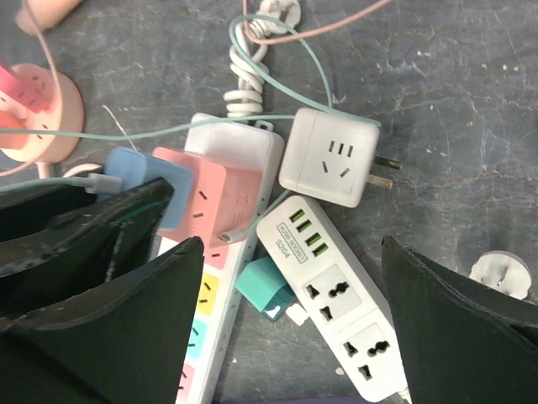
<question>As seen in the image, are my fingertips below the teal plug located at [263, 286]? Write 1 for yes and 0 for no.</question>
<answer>0.</answer>
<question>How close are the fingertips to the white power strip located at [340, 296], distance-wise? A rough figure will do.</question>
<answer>133 mm.</answer>
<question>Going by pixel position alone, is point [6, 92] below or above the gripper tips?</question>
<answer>Above.</answer>
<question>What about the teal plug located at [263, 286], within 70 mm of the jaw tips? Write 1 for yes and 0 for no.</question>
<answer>0</answer>
